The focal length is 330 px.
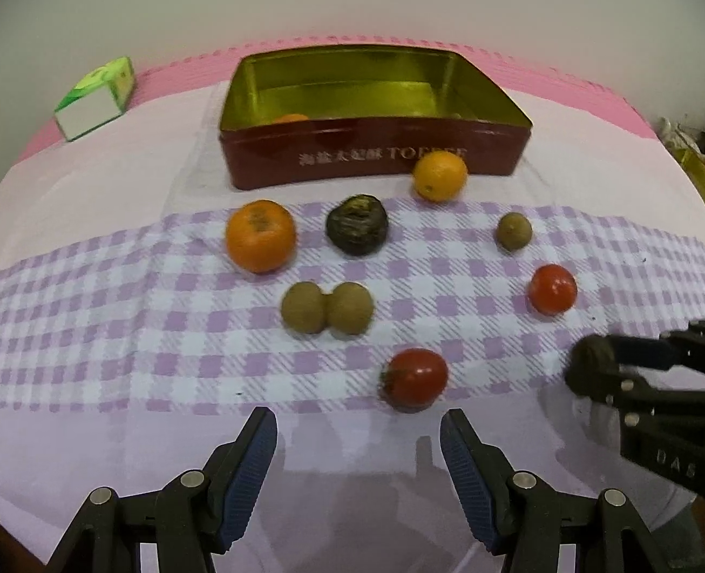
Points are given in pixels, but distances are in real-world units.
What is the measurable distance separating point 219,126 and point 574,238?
26.9cm

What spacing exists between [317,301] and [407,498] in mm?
104

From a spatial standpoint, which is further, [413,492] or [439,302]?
[439,302]

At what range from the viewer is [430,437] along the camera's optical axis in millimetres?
145

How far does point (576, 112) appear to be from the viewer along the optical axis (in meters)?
0.362

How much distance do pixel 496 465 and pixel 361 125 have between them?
201 millimetres

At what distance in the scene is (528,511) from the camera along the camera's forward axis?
0.055m

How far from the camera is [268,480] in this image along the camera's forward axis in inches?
5.11

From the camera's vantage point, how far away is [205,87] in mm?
336

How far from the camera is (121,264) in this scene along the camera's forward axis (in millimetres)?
192

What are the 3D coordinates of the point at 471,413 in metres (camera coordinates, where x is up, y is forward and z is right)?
(-0.063, 0.151, 0.060)

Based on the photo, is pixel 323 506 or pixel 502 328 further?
pixel 502 328

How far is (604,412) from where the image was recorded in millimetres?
148

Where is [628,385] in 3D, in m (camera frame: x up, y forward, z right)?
(-0.042, 0.111, 0.130)

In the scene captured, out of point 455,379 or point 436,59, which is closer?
point 455,379

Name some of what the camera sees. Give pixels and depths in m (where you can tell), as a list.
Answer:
- orange fruit [291, 119]
- red tomato [415, 378]: 0.138 m

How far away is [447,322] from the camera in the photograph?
6.95 inches

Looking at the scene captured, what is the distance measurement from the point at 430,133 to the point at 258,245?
5.50 inches
